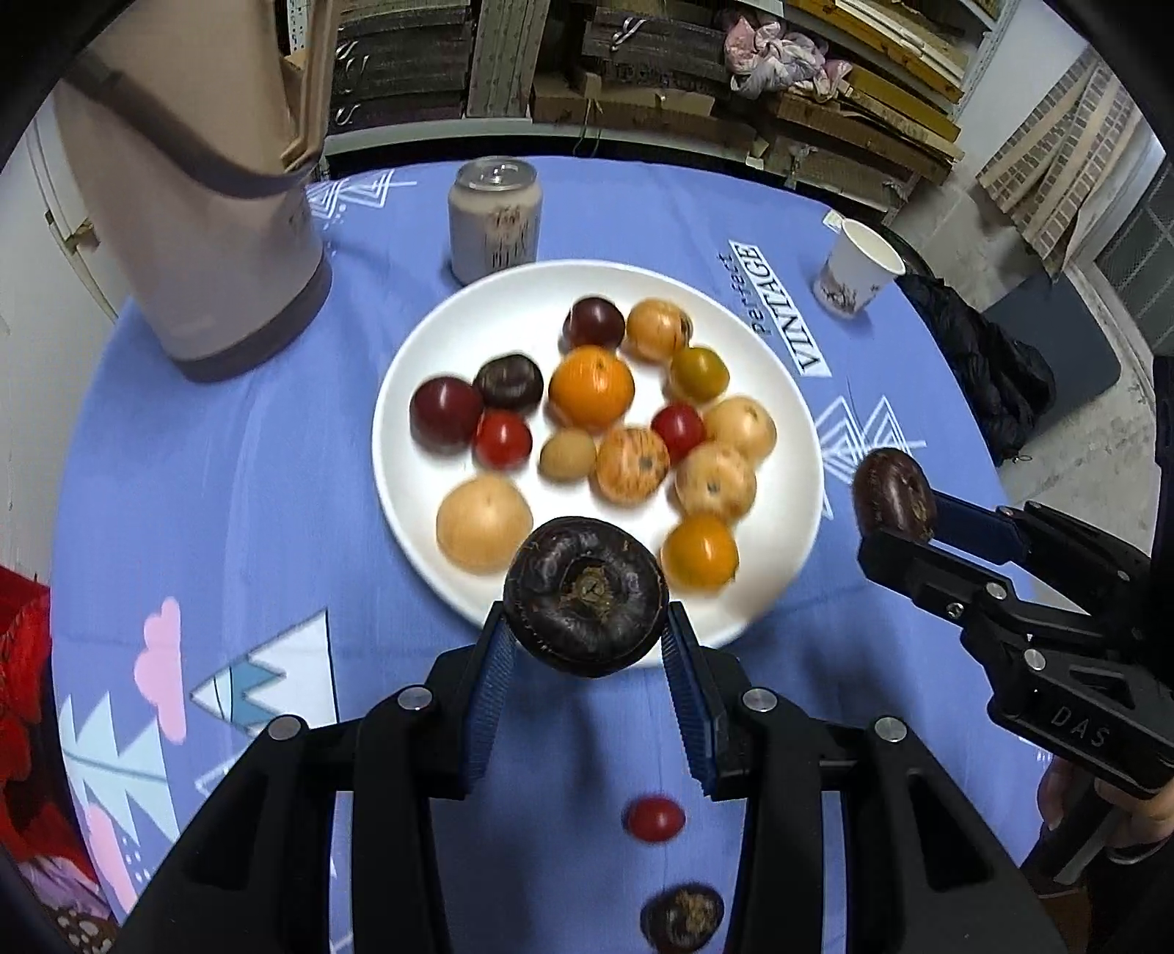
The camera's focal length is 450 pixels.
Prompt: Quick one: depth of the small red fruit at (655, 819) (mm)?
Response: about 173 mm

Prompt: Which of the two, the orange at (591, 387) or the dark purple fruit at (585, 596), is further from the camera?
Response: the orange

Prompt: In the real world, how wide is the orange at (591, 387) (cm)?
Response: about 4.4 cm

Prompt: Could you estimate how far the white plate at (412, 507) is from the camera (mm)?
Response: about 207 mm

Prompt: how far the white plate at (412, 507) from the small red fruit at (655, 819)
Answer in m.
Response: about 0.191 m

